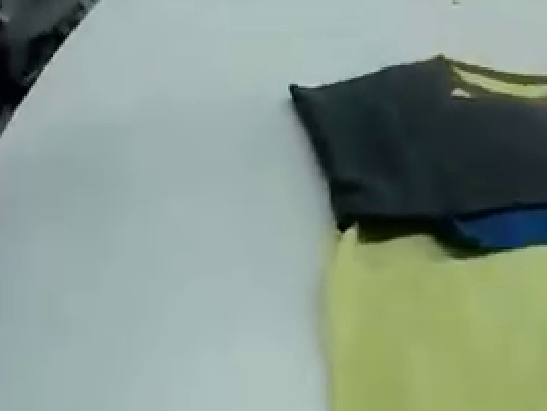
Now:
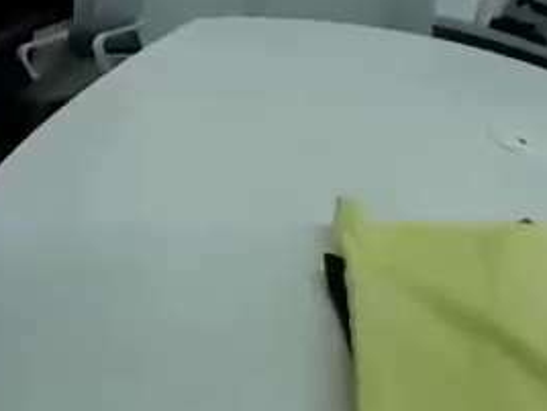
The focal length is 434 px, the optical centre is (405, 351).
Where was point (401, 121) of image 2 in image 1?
out of view
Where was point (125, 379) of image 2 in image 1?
[173, 168]
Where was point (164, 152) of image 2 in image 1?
[172, 45]
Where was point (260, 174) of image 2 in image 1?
[247, 47]
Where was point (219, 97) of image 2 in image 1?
[205, 0]
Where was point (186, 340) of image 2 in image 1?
[210, 142]
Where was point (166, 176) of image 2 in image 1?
[178, 59]
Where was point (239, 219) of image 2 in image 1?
[236, 76]
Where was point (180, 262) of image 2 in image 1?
[200, 105]
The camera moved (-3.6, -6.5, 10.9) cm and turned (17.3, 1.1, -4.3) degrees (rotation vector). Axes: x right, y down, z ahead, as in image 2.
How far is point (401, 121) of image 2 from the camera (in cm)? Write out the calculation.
Same point in image 1: out of view, so can't triangulate
Depth by eye ≈ 35.3 cm
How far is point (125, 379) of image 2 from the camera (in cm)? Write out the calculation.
Same point in image 1: (173, 168)
Lens distortion: too large to triangulate
Depth by eye ≈ 14.4 cm
